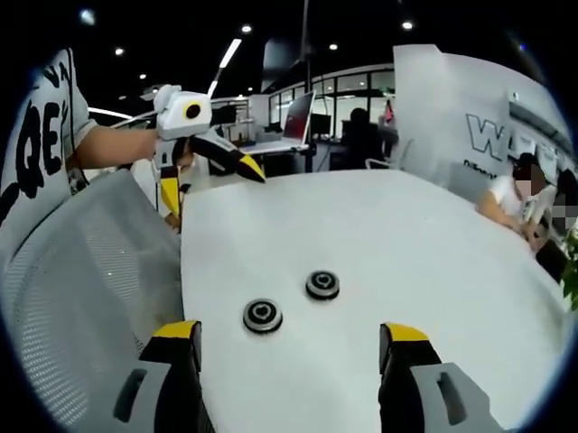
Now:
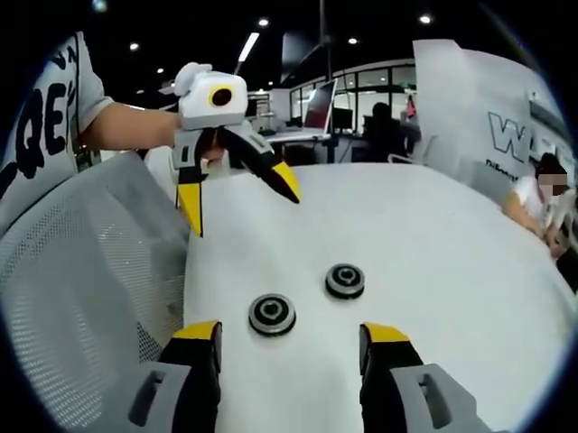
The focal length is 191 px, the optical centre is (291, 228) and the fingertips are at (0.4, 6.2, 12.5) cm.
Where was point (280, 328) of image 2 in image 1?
[270, 327]
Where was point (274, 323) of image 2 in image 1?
[264, 322]
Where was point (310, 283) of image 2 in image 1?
[292, 287]
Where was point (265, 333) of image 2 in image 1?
[257, 331]
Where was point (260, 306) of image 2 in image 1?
[252, 308]
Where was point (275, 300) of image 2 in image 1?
[265, 304]
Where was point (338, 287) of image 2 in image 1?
[316, 290]
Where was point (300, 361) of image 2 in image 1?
[288, 354]
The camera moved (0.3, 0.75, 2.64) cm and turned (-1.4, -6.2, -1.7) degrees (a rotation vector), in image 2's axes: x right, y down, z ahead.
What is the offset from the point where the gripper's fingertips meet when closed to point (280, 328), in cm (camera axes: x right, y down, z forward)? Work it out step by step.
Same point in image 1: (270, 327)
Lens distortion: small
With the camera's turn undone = (270, 327) rotated by (1.4, 6.2, 1.7) degrees = (288, 320)
Parallax in x = 288 - 280 = 8 px, too small to triangulate
Depth by eye ~ 15.0 cm
Right of the camera ~ -1.0 cm
Down from the camera ~ 8.8 cm
From the fingertips = (right, down, depth) - fingertips = (-1.0, 8.8, 15.0) - (0.4, 6.2, 12.5) = (-1.4, 2.6, 2.5) cm
Would the fingertips close on that exact spot? no
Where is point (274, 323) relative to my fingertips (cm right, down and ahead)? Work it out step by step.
Same point in image 1: (264, 322)
Lens distortion: small
With the camera's turn undone = (264, 322) rotated by (1.4, 6.2, 1.7) degrees = (282, 315)
Parallax in x = 282 - 274 = 8 px, too small to triangulate
Depth by eye ~ 15.2 cm
Right of the camera ~ -1.5 cm
Down from the camera ~ 8.3 cm
From the fingertips = (right, down, depth) - fingertips = (-1.5, 8.3, 15.2) - (0.4, 6.2, 12.5) = (-1.9, 2.1, 2.7) cm
Would the fingertips close on that exact spot? no
